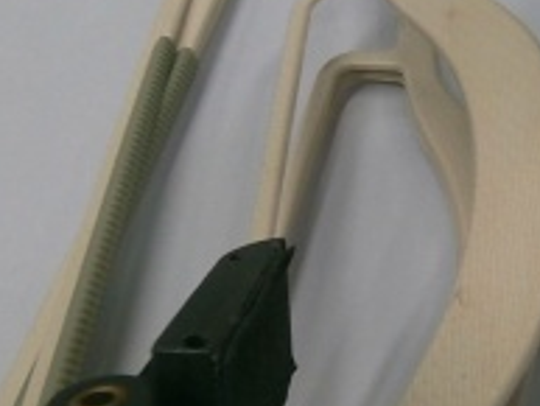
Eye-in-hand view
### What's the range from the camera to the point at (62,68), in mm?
Somewhere near 236 mm.

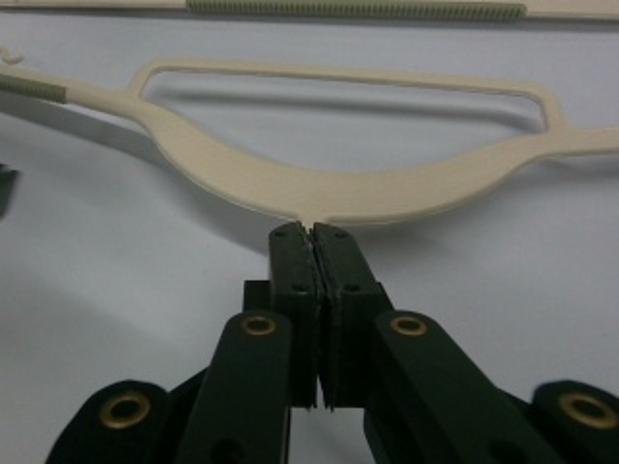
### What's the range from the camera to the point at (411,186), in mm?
Somewhere near 125 mm.

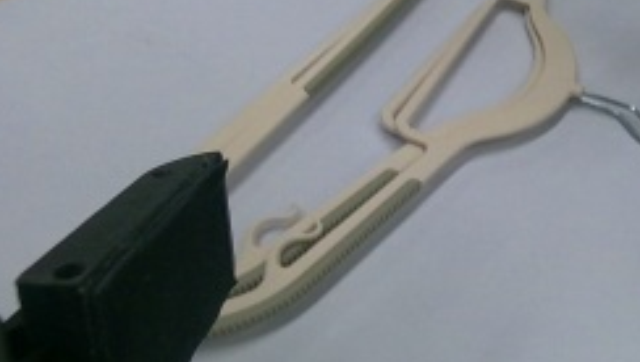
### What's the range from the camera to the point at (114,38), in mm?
Somewhere near 338 mm.

